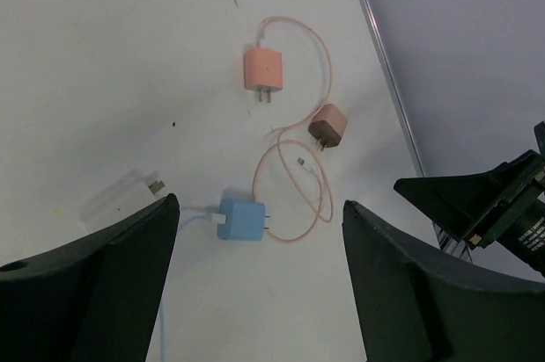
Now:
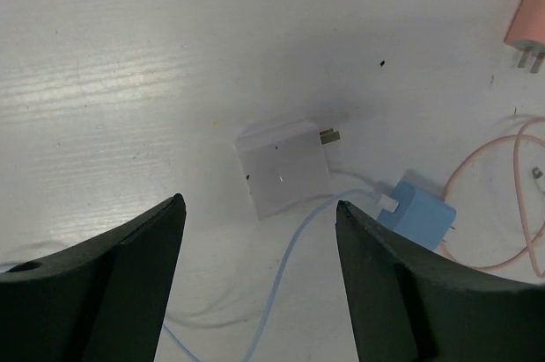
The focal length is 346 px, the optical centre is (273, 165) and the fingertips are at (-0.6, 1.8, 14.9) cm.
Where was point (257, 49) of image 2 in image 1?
[73, 142]
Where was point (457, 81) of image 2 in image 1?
[228, 120]
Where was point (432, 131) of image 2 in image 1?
[227, 158]
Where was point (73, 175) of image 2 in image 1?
out of view
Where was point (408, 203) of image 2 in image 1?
[231, 213]
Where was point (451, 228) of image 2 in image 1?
[266, 217]
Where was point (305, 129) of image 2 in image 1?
[137, 188]
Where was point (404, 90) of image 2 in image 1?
[196, 137]
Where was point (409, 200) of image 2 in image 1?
[231, 210]
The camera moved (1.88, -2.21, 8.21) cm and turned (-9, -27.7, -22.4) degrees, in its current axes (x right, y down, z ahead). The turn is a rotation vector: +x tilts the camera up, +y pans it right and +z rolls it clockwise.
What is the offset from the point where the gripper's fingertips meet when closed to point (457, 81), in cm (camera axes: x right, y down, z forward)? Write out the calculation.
Match in image 1: (228, 120)
Lens distortion: small, but the parallax is too slight for a reliable depth
Depth ≈ 26.2 cm
Right of the camera ≈ 14.1 cm
Down from the camera ≈ -6.5 cm
From the fingertips = (right, down, depth) - fingertips = (14.1, -6.5, 26.2) - (-0.6, 1.8, 14.9) = (14.7, -8.3, 11.3) cm
Would the fingertips close on that exact spot? no
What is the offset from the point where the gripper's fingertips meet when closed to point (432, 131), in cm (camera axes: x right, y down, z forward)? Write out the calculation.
Match in image 1: (227, 158)
Lens distortion: small, but the parallax is too slight for a reliable depth
Depth ≈ 27.0 cm
Right of the camera = (x - centre x) * depth / focal length = (432 - 273) * 27.0 / 346 = 12.4 cm
Down from the camera = (y - centre y) * depth / focal length = (131 - 165) * 27.0 / 346 = -2.7 cm
From the fingertips = (right, down, depth) - fingertips = (12.4, -2.7, 27.0) - (-0.6, 1.8, 14.9) = (13.0, -4.5, 12.1) cm
Would the fingertips close on that exact spot? no
